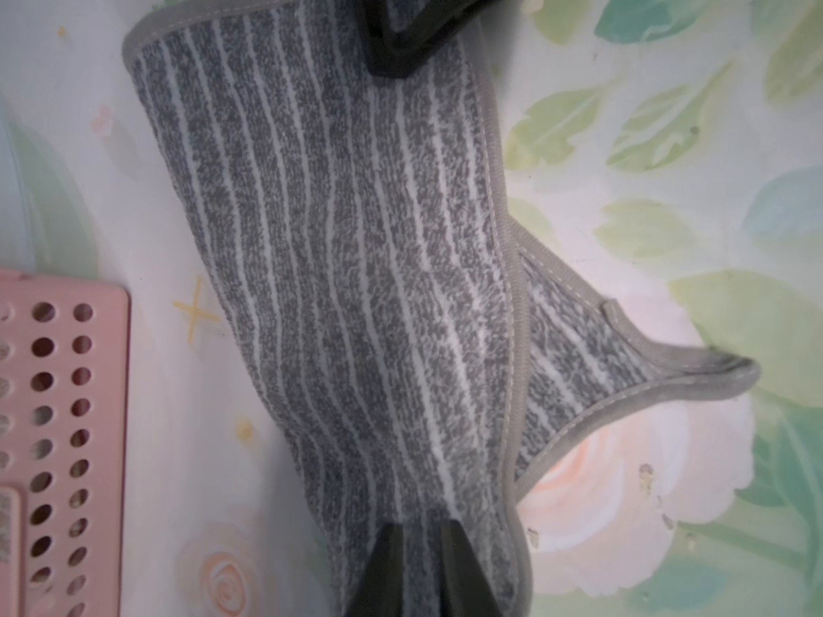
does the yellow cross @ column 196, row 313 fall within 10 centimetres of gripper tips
No
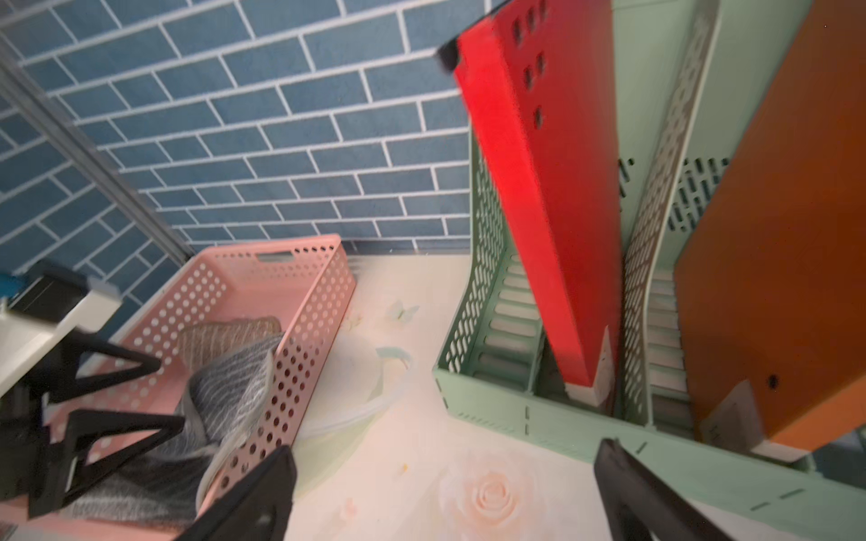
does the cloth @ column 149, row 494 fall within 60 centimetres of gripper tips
Yes
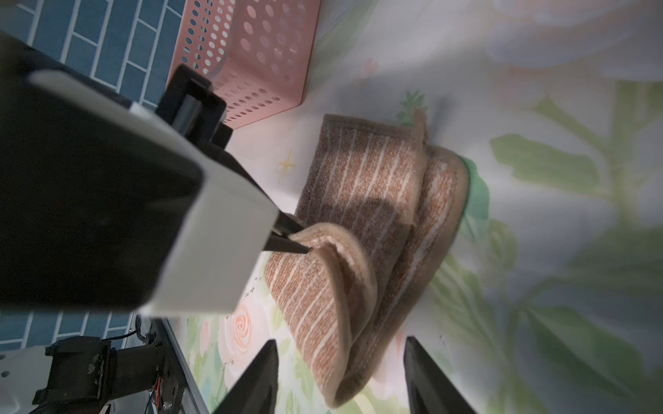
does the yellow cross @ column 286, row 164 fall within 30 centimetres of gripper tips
Yes
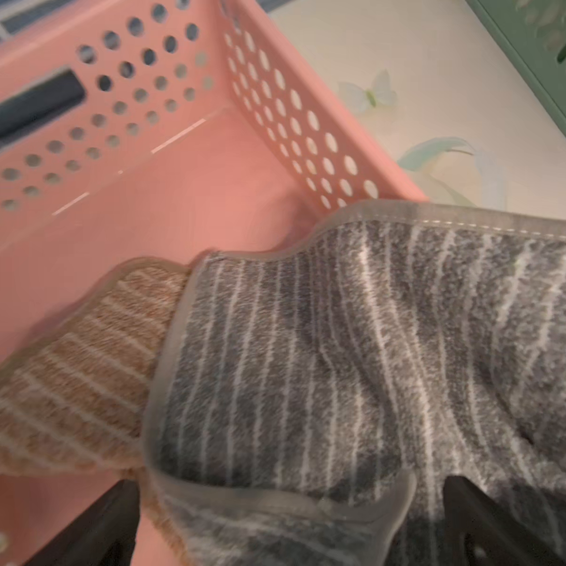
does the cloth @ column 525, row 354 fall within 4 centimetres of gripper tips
No
